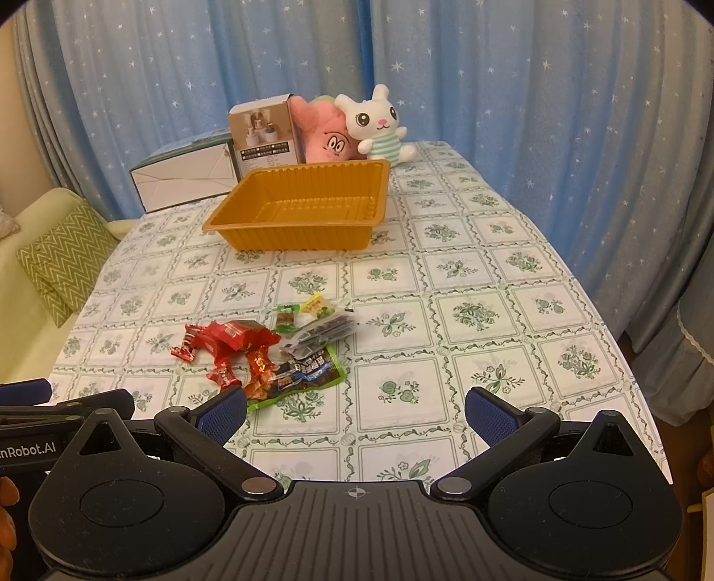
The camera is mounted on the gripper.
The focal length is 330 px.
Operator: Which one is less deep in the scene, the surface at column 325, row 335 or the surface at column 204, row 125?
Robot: The surface at column 325, row 335
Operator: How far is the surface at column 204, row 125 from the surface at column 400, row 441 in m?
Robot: About 1.065m
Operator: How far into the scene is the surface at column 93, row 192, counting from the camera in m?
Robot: About 1.098m
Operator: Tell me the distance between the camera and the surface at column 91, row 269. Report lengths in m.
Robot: About 0.994m
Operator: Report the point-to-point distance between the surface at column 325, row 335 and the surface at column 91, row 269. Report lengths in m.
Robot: About 1.220m
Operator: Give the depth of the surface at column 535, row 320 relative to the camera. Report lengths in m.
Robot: About 0.346m
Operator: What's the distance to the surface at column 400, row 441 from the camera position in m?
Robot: About 0.273m
